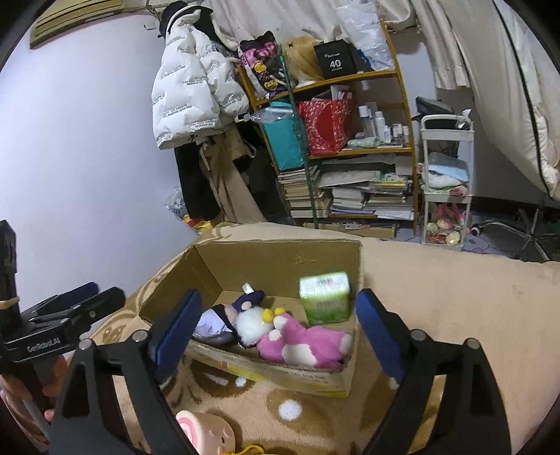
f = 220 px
- What gripper opening do I need for the green tissue pack (inches)?
- 2.1 inches
- Give me the depth of the cardboard box seen at (214, 267). Give it in inches.
- 13.1 inches
